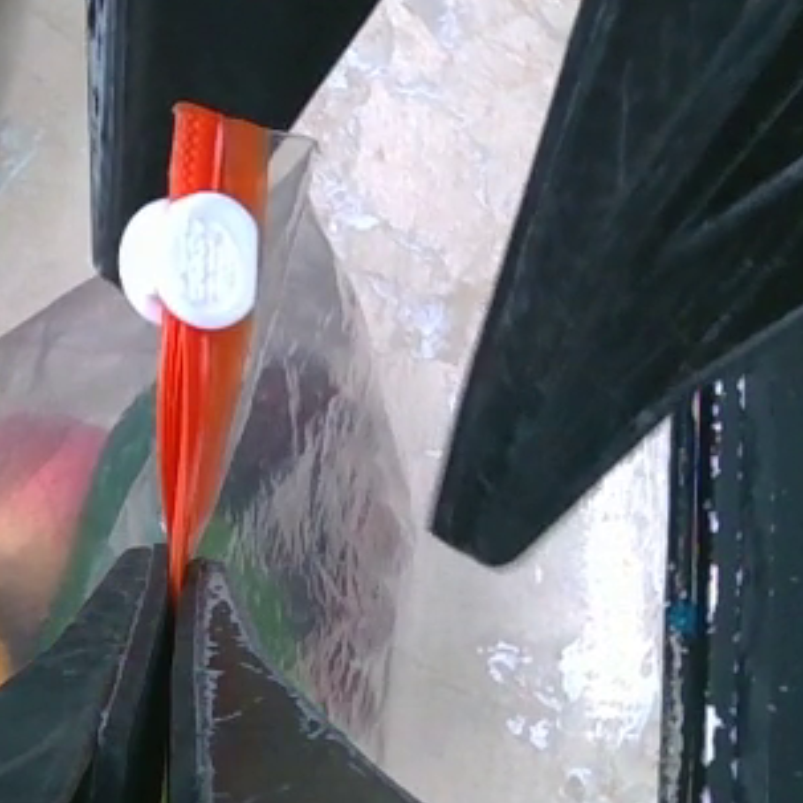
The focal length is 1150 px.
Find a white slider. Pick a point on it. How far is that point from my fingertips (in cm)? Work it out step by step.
Where the fingertips would meet: pixel (178, 579), depth ≈ 14.8 cm
White slider: pixel (192, 237), depth ≈ 13.2 cm
Forward = object depth - fingertip depth = 13.2 - 14.8 = -1.6 cm
Right of the fingertips ≈ 0.2 cm
Down from the fingertips ≈ -4.2 cm
Distance = √(forward² + right² + down²) = √((-1.6)² + 0.2² + (-4.2)²) = 4.5 cm
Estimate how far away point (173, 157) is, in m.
0.136
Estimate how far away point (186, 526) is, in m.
0.137
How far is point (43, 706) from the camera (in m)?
0.092
